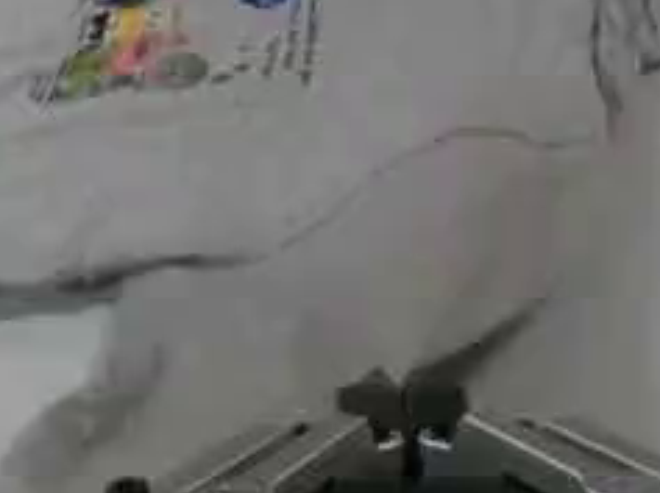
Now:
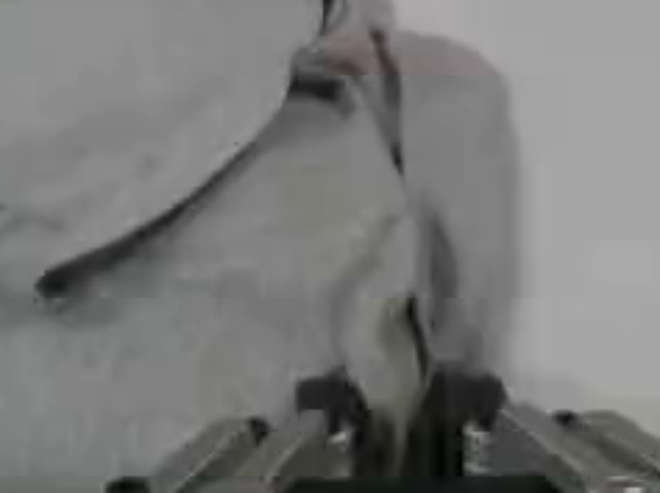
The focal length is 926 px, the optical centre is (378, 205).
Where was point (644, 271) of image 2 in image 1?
out of view
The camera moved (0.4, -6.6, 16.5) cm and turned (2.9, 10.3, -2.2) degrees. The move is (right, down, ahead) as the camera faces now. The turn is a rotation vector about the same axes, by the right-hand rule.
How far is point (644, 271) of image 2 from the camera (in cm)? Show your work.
Same point in image 1: out of view, so can't triangulate
Estimated depth ≈ 26.9 cm
